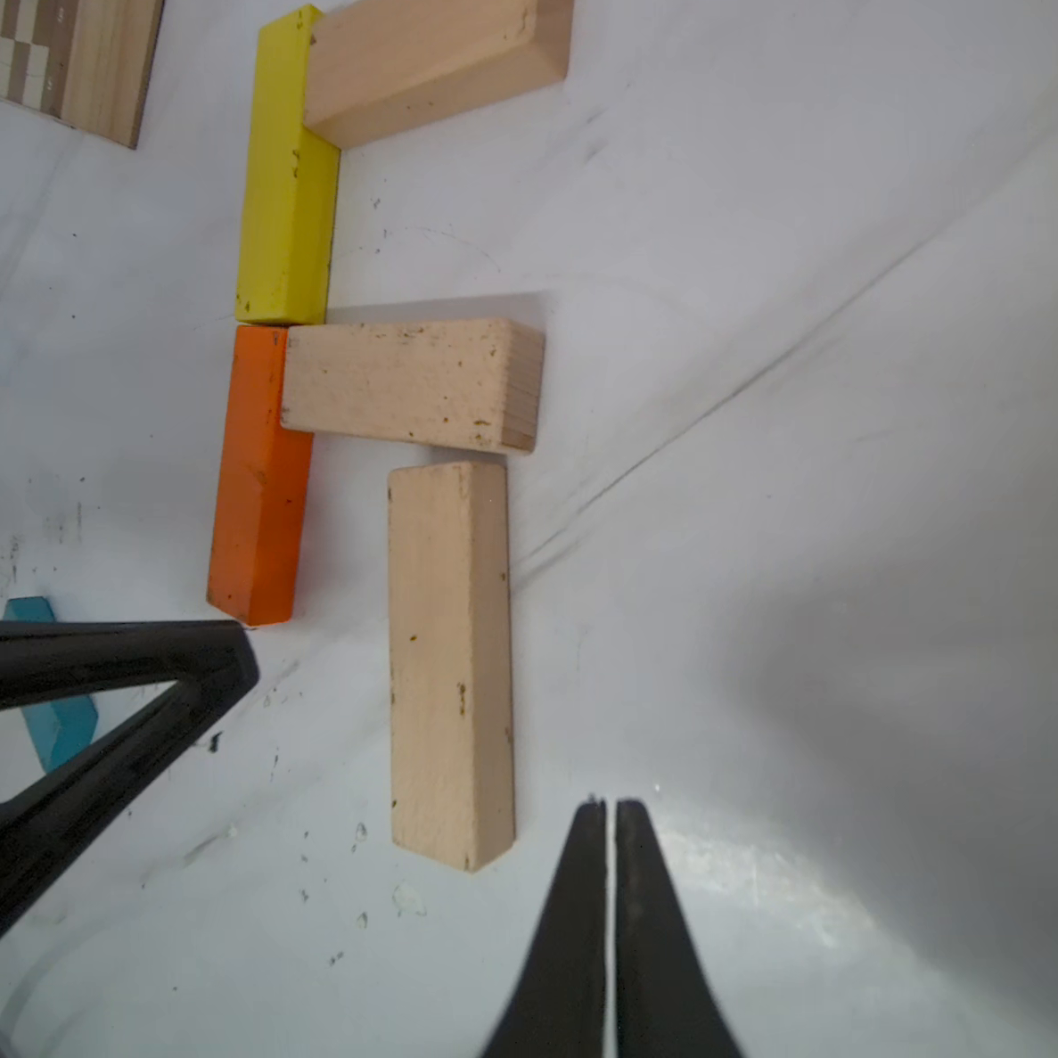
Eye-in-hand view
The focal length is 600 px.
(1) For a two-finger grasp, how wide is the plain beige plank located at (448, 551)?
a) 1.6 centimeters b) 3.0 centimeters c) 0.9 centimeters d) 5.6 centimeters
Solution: b
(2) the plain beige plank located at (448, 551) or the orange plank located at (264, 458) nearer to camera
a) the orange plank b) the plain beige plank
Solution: b
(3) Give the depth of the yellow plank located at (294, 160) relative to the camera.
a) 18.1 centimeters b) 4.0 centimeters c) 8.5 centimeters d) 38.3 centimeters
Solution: a
